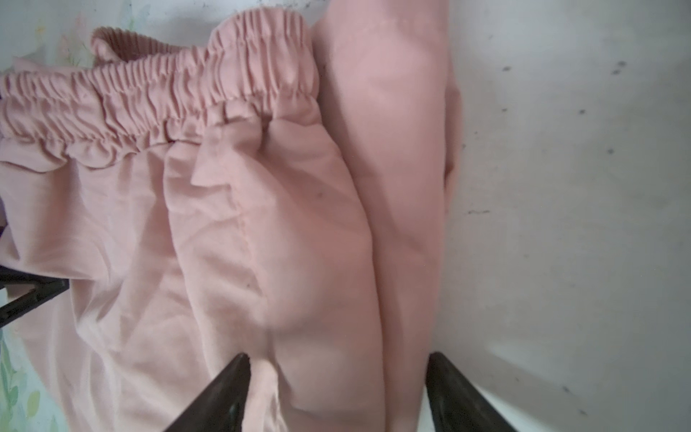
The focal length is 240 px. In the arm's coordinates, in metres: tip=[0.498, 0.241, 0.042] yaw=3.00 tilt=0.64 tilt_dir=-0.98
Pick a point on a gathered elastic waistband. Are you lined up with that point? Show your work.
Gathered elastic waistband: at (152, 83)
Going straight down, the gripper lands at: (336, 367)
Error right in the picture: about -0.080 m
Error up in the picture: about 0.111 m
Picture right, in the arm's axes = (cos(yaw), sin(yaw)) = (cos(3.00), sin(3.00)) = (-0.990, 0.141)
Picture up, in the arm's axes = (-sin(yaw), cos(yaw)) = (-0.141, -0.990)
Move = error right * picture right + error up * picture up = -0.080 * (-0.990, 0.141) + 0.111 * (-0.141, -0.990) = (0.064, -0.121) m
Goal = tip + move = (0.498, 0.241) + (0.064, -0.121) = (0.562, 0.120) m
Length of the move = sqrt(0.064^2 + (-0.121)^2) = 0.137 m
Lined up (within 0.02 m)? 0.137 >= 0.02, so no
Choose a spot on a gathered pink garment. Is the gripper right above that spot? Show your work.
Gathered pink garment: at (234, 227)
Going straight down, the gripper lands at: (336, 367)
Error right in the picture: about -0.041 m
Error up in the picture: about 0.051 m
Picture right, in the arm's axes = (cos(yaw), sin(yaw)) = (cos(3.00), sin(3.00)) = (-0.990, 0.141)
Picture up, in the arm's axes = (-sin(yaw), cos(yaw)) = (-0.141, -0.990)
Move = error right * picture right + error up * picture up = -0.041 * (-0.990, 0.141) + 0.051 * (-0.141, -0.990) = (0.033, -0.056) m
Goal = tip + move = (0.498, 0.241) + (0.033, -0.056) = (0.531, 0.185) m
Length of the move = sqrt(0.033^2 + (-0.056)^2) = 0.065 m
Lined up (within 0.02 m)? 0.065 >= 0.02, so no
